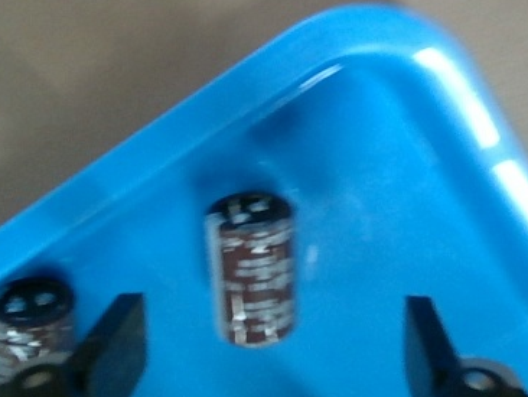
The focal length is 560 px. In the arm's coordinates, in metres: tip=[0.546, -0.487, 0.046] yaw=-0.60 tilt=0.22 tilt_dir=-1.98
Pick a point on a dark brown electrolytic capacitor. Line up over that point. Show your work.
Dark brown electrolytic capacitor: at (250, 267)
Going straight down, the gripper lands at: (275, 286)
Offset right in the picture ≈ -0.008 m
Offset up in the picture ≈ 0.008 m
Picture right, in the arm's axes = (cos(yaw), sin(yaw)) = (cos(-0.60), sin(-0.60)) = (0.825, -0.565)
Picture up, in the arm's axes = (-sin(yaw), cos(yaw)) = (0.565, 0.825)
Move = offset right × picture right + offset up × picture up = -0.008 × (0.825, -0.565) + 0.008 × (0.565, 0.825) = (-0.002, 0.011) m
Target = tip + move = (0.546, -0.487) + (-0.002, 0.011) = (0.544, -0.476) m
Length of the move = √((-0.002)² + 0.011²) = 0.011 m
Lined up before moving (within 0.02 m)? 0.011 < 0.02, so yes
